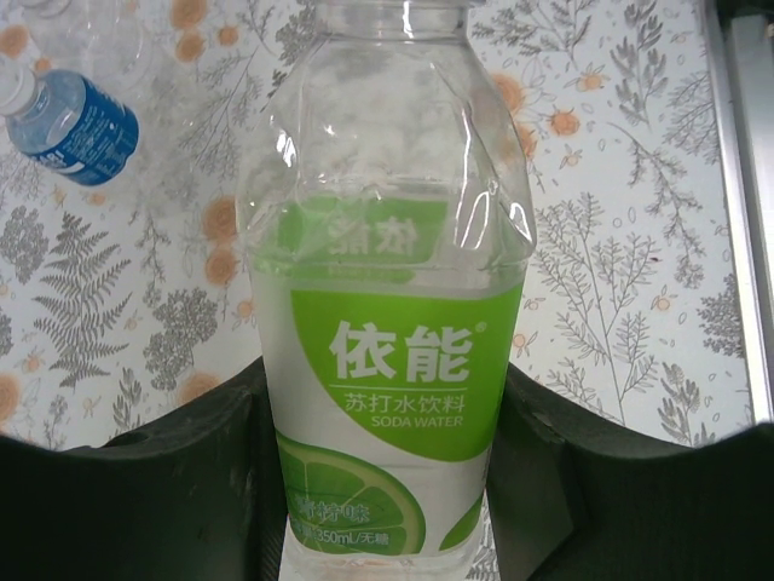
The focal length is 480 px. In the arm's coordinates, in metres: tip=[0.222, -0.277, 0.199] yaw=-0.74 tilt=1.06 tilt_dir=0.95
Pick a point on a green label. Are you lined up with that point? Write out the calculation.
Green label: at (413, 366)
Where the gripper would land if lowered vertically: (386, 351)
Error right in the picture ≈ 0.018 m
Error up in the picture ≈ -0.006 m
Picture right, in the arm's axes = (cos(yaw), sin(yaw)) = (cos(-0.74), sin(-0.74)) = (0.738, -0.674)
Picture up, in the arm's axes = (-sin(yaw), cos(yaw)) = (0.674, 0.738)
Move = error right × picture right + error up × picture up = 0.018 × (0.738, -0.674) + (-0.006) × (0.674, 0.738) = (0.009, -0.017) m
New position = tip + move = (0.222, -0.277) + (0.009, -0.017) = (0.231, -0.294) m
Length of the move = √(0.009² + (-0.017)²) = 0.019 m
Lined up (within 0.02 m)? 0.019 < 0.02, so yes
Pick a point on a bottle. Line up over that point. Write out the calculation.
Bottle: at (65, 124)
Where the gripper would land if lowered vertically: (386, 351)
Error right in the picture ≈ -0.222 m
Error up in the picture ≈ 0.147 m
Picture right, in the arm's axes = (cos(yaw), sin(yaw)) = (cos(-0.74), sin(-0.74)) = (0.738, -0.674)
Picture up, in the arm's axes = (-sin(yaw), cos(yaw)) = (0.674, 0.738)
Move = error right × picture right + error up × picture up = -0.222 × (0.738, -0.674) + 0.147 × (0.674, 0.738) = (-0.065, 0.258) m
New position = tip + move = (0.222, -0.277) + (-0.065, 0.258) = (0.157, -0.019) m
Length of the move = √((-0.065)² + 0.258²) = 0.266 m
Lined up to begin with (within 0.02 m)? 0.266 ≥ 0.02, so no
